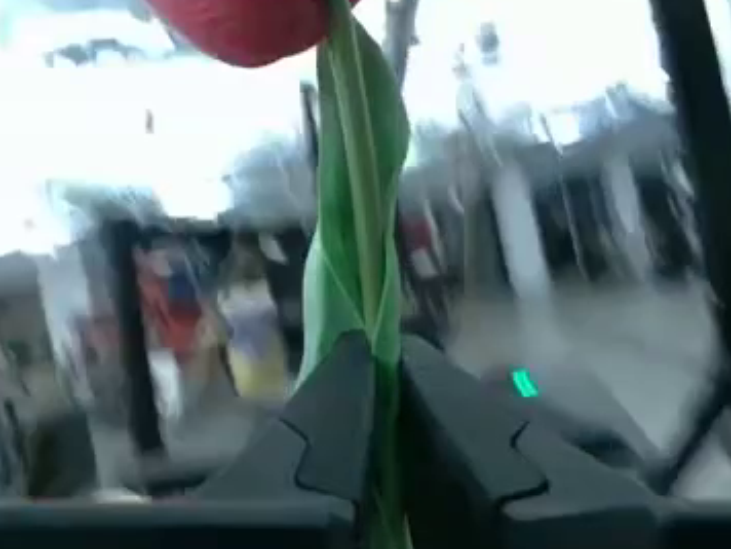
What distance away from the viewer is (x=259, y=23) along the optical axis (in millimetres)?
113

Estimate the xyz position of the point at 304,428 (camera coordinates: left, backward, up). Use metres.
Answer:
(0.007, -0.072, -0.016)

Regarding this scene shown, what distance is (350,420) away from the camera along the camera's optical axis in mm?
74

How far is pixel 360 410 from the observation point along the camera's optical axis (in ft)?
0.25

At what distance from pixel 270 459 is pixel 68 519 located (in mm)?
33

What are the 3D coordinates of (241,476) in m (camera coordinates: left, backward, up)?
(0.012, -0.062, -0.019)

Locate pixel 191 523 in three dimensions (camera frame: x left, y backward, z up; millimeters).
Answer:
(9, -34, -13)

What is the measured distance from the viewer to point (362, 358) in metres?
0.09

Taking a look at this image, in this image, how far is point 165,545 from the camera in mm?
34

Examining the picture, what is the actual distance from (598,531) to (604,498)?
0.02 m

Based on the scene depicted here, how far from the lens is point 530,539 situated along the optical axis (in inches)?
2.07

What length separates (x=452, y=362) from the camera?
0.307 ft

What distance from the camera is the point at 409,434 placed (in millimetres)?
86

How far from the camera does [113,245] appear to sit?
93.4 cm

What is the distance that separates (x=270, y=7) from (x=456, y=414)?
7.5 centimetres
